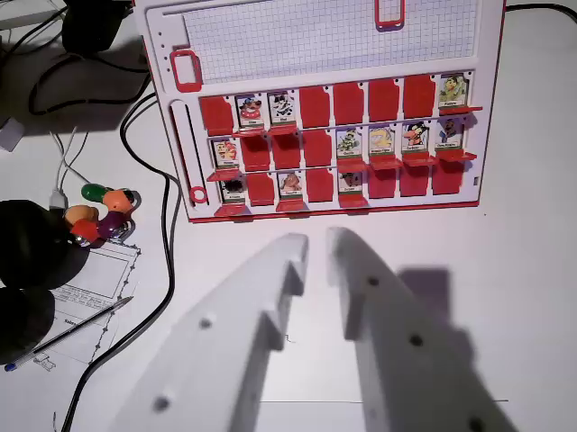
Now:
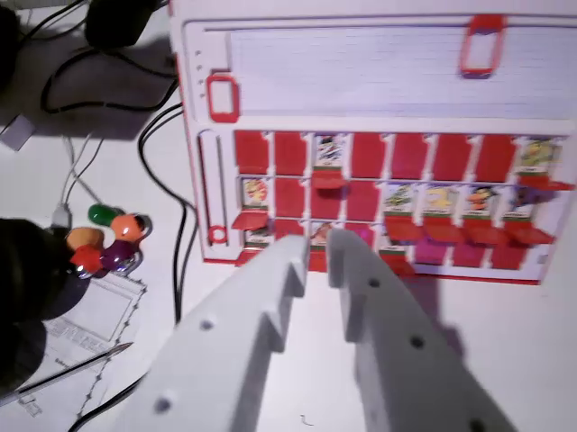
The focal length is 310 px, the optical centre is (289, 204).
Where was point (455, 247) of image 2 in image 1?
[401, 180]
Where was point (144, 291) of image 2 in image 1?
[139, 253]
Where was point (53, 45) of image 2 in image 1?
[34, 57]
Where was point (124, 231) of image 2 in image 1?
[116, 204]
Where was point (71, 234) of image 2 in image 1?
[68, 212]
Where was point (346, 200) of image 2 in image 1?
[304, 149]
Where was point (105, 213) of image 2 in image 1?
[96, 190]
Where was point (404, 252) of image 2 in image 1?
[360, 191]
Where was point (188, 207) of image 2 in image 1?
[171, 179]
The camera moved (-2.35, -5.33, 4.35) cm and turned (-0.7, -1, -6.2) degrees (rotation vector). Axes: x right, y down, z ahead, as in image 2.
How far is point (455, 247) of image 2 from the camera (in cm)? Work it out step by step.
Match in image 1: (401, 180)
Lens distortion: small
Without the rotation = (401, 180) rotated by (0.7, 1, 6.2) degrees = (409, 189)
Parallax in y = 189 - 247 = -58 px
Pixels from centre = 189 - 204 = -15 px
Depth = (focal length * move down - pixels from centre * move ahead) / parallax = (310 * (-5.33) - (-15) * 4.35) / (-58) = (-1652.3 - (-65.25)) / (-58) = -1587.05 / (-58) = 27.4 cm
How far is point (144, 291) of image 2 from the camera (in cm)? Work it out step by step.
Match in image 1: (139, 253)
Lens distortion: small
Without the rotation = (139, 253) rotated by (0.7, 1, 6.2) degrees = (142, 233)
Parallax in y = 233 - 291 = -58 px
Pixels from centre = 233 - 204 = 29 px
Depth = (focal length * move down - pixels from centre * move ahead) / parallax = (310 * (-5.33) - 29 * 4.35) / (-58) = (-1652.3 - 126.15) / (-58) = -1778.45 / (-58) = 30.7 cm
